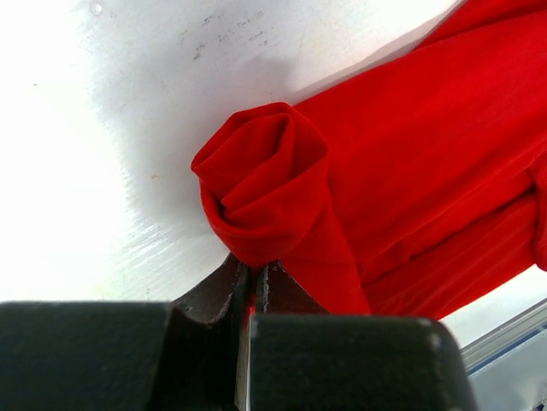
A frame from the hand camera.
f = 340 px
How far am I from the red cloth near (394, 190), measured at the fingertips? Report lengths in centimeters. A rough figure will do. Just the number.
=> 8
